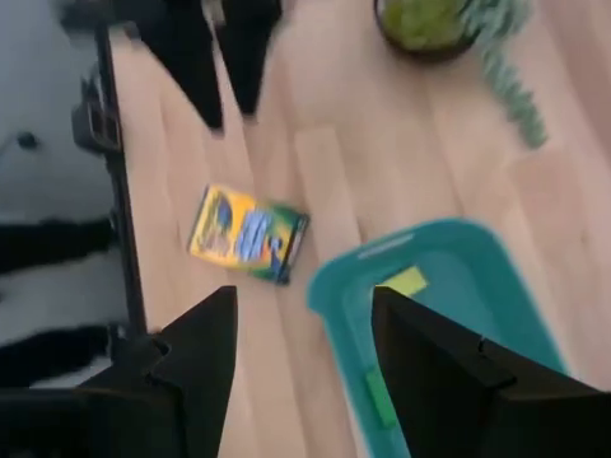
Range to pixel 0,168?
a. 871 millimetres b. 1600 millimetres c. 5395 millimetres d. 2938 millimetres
b

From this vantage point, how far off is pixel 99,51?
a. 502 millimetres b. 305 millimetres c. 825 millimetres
a

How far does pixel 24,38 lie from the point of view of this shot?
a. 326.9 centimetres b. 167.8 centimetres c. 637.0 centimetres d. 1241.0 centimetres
b

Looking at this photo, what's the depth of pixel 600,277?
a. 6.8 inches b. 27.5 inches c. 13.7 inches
c

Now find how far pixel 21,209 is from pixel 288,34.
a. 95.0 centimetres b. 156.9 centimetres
b

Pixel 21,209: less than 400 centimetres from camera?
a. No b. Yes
b

